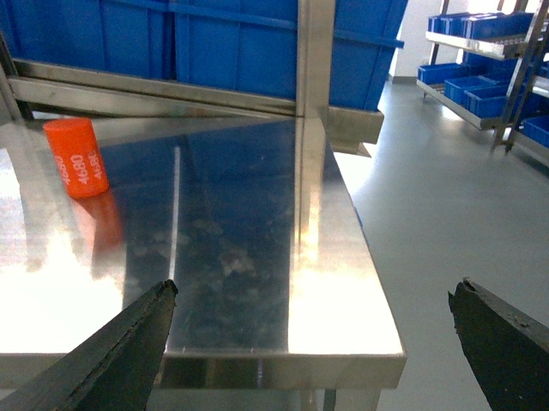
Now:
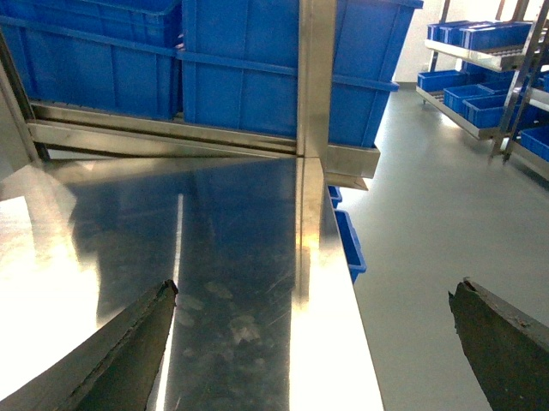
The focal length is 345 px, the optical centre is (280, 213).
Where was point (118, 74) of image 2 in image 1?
[107, 30]
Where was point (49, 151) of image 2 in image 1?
[33, 112]
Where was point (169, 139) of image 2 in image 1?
[161, 98]
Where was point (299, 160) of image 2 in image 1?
[299, 120]
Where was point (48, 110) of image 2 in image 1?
[32, 68]
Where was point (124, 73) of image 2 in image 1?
[114, 29]
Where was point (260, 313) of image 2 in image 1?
[254, 247]
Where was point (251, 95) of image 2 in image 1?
[248, 52]
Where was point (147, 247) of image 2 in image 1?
[131, 190]
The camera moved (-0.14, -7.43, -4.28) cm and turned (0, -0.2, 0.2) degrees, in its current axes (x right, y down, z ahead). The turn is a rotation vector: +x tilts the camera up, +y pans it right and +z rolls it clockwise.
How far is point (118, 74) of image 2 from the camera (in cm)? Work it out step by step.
In image 1: (107, 30)
Lens distortion: small
Without the rotation = (107, 30) rotated by (0, 0.2, -0.2) degrees = (108, 31)
Shift in y = 31 - 74 = -43 px
Pixels from centre = 31 - 213 = -182 px
Depth = (focal length · move down - pixels from centre · move ahead) / shift = (345 · (-7.43) - (-182) · (-4.28)) / (-43) = (-2563.35 - 778.96) / (-43) = -3342.31 / (-43) = 77.7 cm
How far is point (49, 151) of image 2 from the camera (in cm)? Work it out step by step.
In image 1: (33, 112)
Lens distortion: small
Without the rotation = (33, 112) rotated by (0, 0.2, -0.2) degrees = (34, 113)
Shift in y = 113 - 151 = -38 px
Pixels from centre = 113 - 213 = -100 px
Depth = (focal length · move down - pixels from centre · move ahead) / shift = (345 · (-7.43) - (-100) · (-4.28)) / (-38) = (-2563.35 - 428) / (-38) = -2991.35 / (-38) = 78.7 cm
